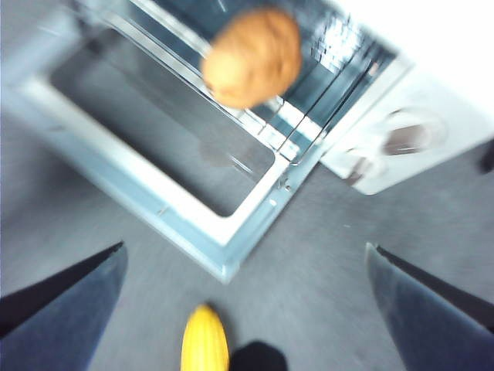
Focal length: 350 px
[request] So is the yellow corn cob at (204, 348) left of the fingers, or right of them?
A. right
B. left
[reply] B
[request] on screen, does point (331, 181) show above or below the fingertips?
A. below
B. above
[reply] B
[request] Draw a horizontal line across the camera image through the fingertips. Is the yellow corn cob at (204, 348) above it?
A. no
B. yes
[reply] A
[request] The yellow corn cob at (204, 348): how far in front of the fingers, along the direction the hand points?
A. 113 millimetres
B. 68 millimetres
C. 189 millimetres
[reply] A
